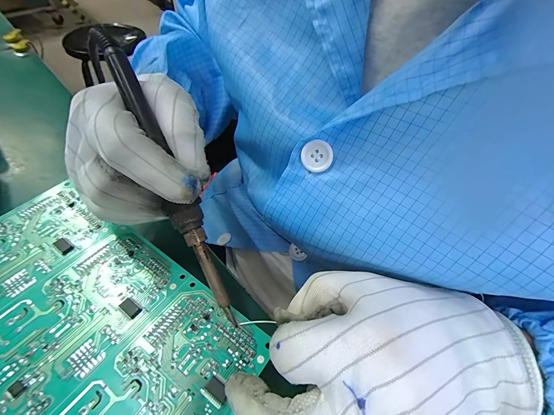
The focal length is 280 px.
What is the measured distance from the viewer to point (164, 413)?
0.147 meters

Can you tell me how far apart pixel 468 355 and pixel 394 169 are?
9.6 cm

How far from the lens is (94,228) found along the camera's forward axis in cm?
21.5

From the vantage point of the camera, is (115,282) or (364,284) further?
(115,282)

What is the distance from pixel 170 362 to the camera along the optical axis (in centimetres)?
16.2

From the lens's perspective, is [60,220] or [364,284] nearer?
[364,284]

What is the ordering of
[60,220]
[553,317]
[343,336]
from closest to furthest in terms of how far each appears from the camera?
[343,336] < [553,317] < [60,220]

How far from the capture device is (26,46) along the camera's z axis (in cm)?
43.9

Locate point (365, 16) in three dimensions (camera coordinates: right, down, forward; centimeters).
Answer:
(4.9, -10.6, 15.4)

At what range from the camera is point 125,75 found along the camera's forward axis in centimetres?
16.8

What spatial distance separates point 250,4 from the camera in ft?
0.628

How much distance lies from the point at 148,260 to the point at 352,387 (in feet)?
0.513

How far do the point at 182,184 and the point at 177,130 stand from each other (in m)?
0.039

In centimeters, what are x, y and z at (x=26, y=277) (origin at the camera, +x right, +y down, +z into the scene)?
(-16.9, 4.7, 18.8)

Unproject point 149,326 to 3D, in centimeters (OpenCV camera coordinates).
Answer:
(-7.9, 7.4, 17.3)

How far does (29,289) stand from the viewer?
0.183 meters

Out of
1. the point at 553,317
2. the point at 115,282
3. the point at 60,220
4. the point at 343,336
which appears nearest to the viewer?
the point at 343,336

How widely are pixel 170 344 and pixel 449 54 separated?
208 millimetres

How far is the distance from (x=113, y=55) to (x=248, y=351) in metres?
0.195

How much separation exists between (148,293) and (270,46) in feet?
0.613

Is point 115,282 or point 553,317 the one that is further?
point 115,282

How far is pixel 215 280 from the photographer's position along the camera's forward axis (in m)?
0.173

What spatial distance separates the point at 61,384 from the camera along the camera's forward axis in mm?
152
